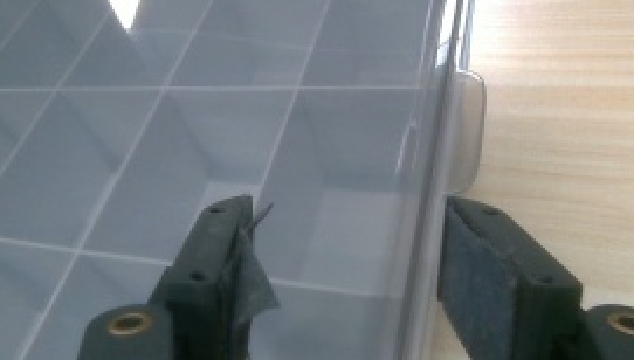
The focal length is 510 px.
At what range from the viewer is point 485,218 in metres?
0.093

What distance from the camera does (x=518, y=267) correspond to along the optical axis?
77mm

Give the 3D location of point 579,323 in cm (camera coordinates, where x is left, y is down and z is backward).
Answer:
(-3.7, 2.0, -7.2)

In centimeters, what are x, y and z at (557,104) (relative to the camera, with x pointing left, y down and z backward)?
(-11.1, -3.5, -23.9)

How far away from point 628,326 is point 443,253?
1.44 inches

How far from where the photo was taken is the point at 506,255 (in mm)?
80

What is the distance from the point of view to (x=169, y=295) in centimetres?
7.3

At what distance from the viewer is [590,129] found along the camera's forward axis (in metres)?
0.228

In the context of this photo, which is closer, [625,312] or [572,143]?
[625,312]

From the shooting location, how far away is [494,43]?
0.269 metres

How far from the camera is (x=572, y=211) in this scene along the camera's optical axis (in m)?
0.207

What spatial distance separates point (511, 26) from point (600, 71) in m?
0.051

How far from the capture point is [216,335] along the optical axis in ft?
0.241

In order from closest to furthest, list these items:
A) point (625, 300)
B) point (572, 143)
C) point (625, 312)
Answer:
point (625, 312) → point (625, 300) → point (572, 143)

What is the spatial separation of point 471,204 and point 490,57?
187 mm

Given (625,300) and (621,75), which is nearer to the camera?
(625,300)

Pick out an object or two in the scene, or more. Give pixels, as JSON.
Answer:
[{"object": "box", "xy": [97, 155]}]
